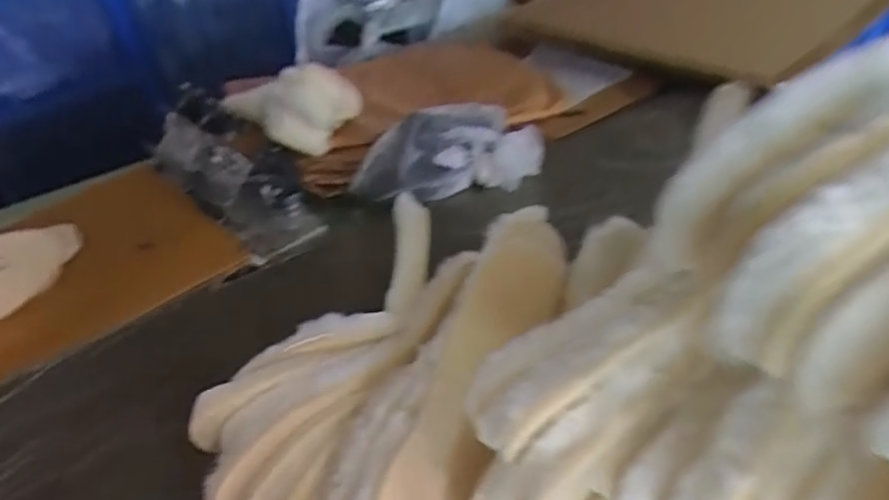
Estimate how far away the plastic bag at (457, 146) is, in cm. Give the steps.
Opposite edges: (348, 187), (544, 159)
True size ~ 25.7 cm
Apparent size = sqrt((544 - 348)**2 + (187 - 159)**2) = 198 px
Focal length ~ 630 px
Distance from the camera = focal length * true size / apparent size = 630 * 25.7 / 198 = 81.8 cm
